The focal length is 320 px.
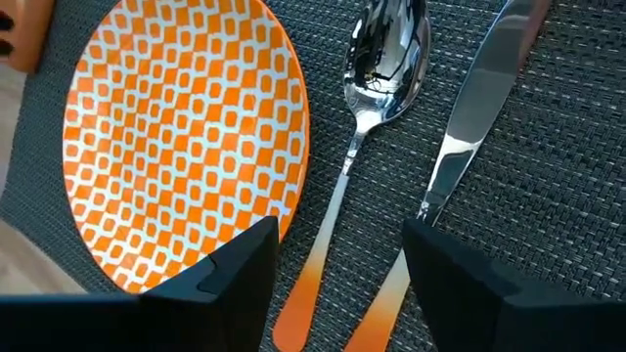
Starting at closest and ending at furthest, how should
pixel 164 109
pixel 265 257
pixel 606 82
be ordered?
pixel 265 257 → pixel 606 82 → pixel 164 109

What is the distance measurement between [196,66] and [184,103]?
0.084 ft

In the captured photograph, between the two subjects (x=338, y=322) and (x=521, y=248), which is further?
(x=338, y=322)

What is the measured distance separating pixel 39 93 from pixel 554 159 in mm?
395

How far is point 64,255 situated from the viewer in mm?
274

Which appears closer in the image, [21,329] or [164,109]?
[21,329]

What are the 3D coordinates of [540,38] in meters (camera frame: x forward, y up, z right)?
(0.136, 0.060, 0.098)

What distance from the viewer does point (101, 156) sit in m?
0.243

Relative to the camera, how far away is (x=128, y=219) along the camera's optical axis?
9.09 inches

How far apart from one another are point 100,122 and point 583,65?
0.297m

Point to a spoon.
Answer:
[361, 128]

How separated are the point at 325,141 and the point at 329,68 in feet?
0.131

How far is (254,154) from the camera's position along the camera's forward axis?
0.187 meters

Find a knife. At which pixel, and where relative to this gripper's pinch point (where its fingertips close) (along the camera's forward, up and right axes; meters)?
(460, 137), offset (0.037, 0.037, 0.057)

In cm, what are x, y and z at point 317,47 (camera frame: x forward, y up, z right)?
(17.8, 7.3, 0.2)

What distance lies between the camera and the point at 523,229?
13.7 cm

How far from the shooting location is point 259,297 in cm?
8.1

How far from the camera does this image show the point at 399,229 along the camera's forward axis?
15.8cm

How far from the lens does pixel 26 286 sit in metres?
0.300
